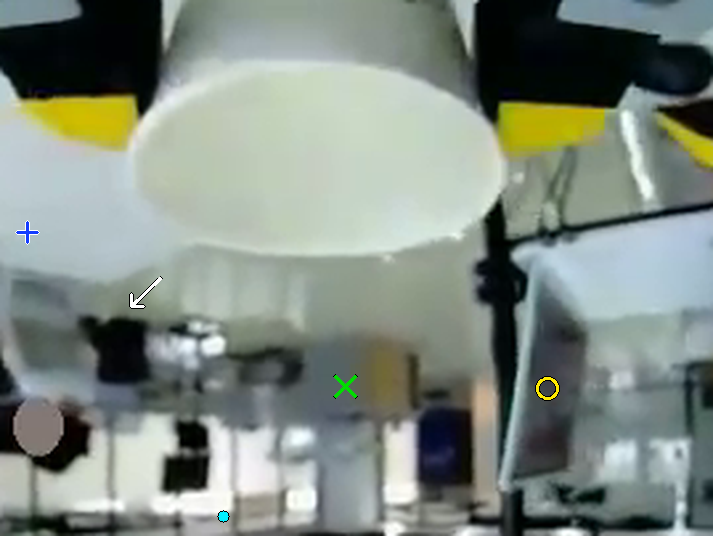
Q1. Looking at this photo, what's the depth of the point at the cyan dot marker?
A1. 6.09 m

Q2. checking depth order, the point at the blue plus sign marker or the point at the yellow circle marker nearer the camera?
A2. The point at the yellow circle marker

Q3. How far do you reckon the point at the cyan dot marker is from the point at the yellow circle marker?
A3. 6.30 m

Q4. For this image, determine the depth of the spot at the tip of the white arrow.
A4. 4.77 m

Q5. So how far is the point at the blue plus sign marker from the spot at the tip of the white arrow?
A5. 4.13 m

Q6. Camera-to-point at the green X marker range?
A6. 6.06 m

